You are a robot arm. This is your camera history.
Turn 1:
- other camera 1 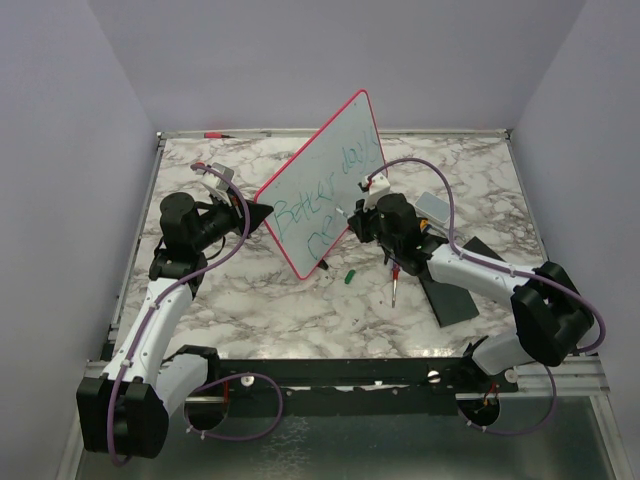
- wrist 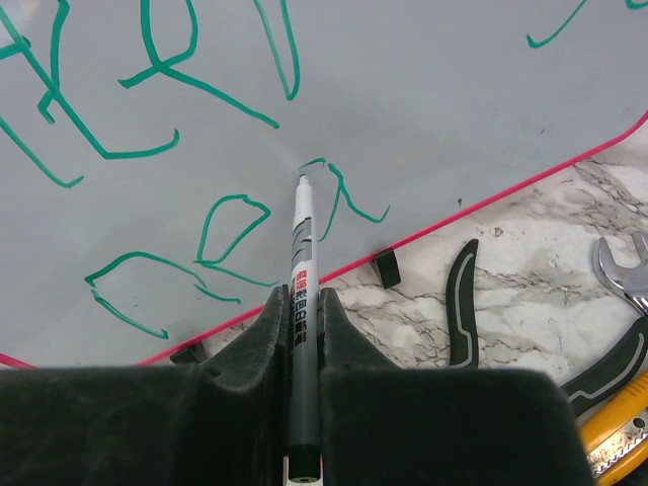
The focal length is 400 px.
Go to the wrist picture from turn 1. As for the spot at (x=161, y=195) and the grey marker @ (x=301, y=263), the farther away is the spot at (x=161, y=195).
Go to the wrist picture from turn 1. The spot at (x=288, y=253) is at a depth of 23 cm.
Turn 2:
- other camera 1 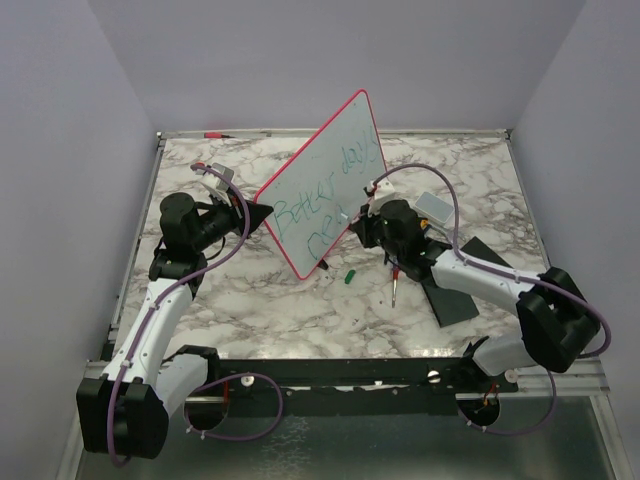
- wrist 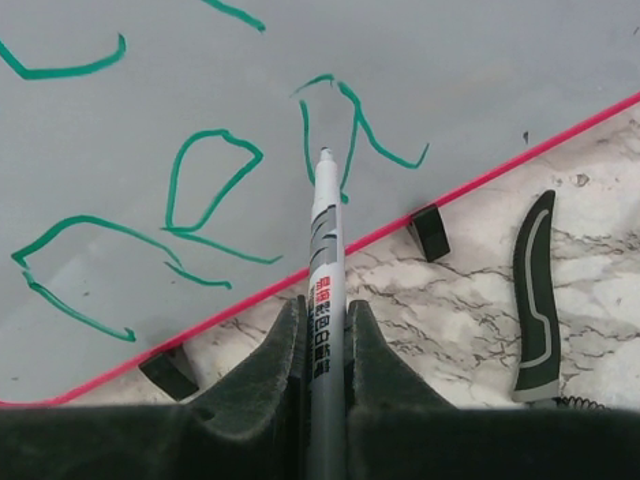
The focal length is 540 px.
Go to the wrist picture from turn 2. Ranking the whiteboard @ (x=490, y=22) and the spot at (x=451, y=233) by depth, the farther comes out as the spot at (x=451, y=233).
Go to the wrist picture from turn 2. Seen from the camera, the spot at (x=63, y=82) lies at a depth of 16 cm.
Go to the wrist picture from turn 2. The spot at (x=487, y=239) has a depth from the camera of 27 cm.
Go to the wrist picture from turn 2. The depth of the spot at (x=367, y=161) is 22 cm.
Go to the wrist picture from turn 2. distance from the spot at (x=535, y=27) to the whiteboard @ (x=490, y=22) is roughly 2 cm
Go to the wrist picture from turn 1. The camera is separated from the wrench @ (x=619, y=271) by 26 cm.
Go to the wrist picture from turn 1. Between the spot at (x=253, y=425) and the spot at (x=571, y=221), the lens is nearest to the spot at (x=253, y=425).
